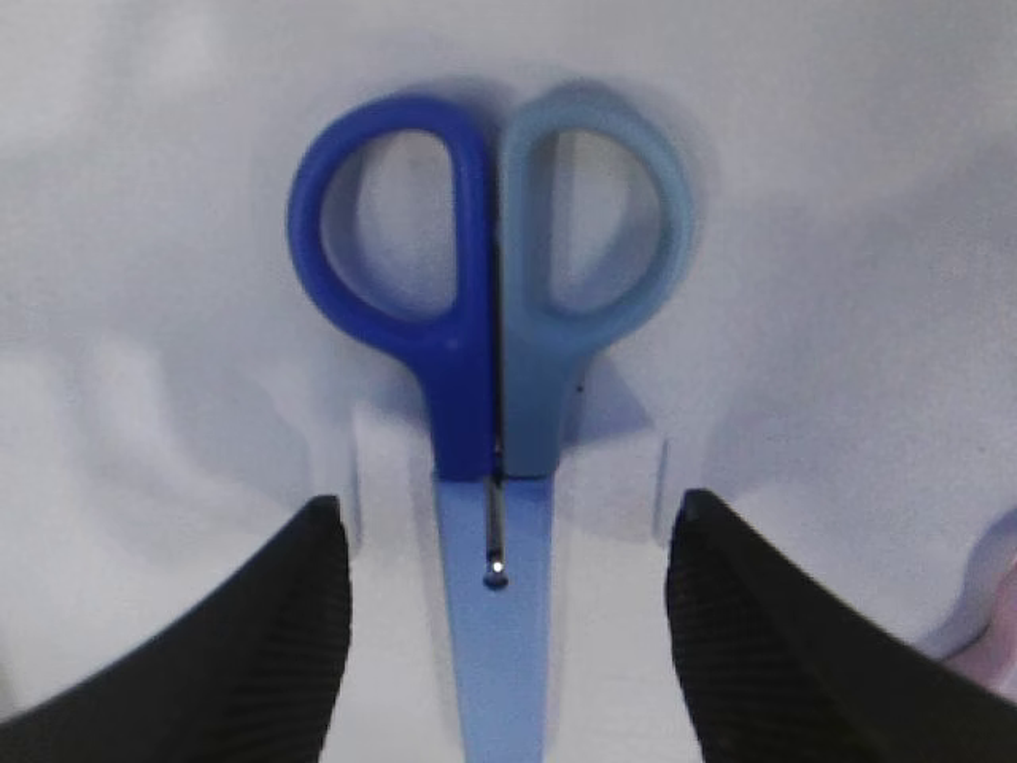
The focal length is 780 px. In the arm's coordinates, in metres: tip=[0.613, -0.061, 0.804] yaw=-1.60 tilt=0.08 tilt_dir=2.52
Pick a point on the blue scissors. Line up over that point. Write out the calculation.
Blue scissors: at (491, 348)
Where the gripper would land: (504, 514)
Offset right in the image ≈ -0.002 m
Offset up in the image ≈ 0.029 m
Image right, in the arm's axes = (cos(yaw), sin(yaw)) = (cos(-1.60), sin(-1.60)) = (-0.029, -1.000)
Image up, in the arm's axes = (-sin(yaw), cos(yaw)) = (1.000, -0.029)
Move = offset right × image right + offset up × image up = -0.002 × (-0.029, -1.000) + 0.029 × (1.000, -0.029) = (0.029, 0.001) m
New position = tip + move = (0.613, -0.061) + (0.029, 0.001) = (0.642, -0.060) m
Distance to move = √(0.029² + 0.001²) = 0.029 m
Lined up to begin with (within 0.02 m)? 0.029 ≥ 0.02, so no
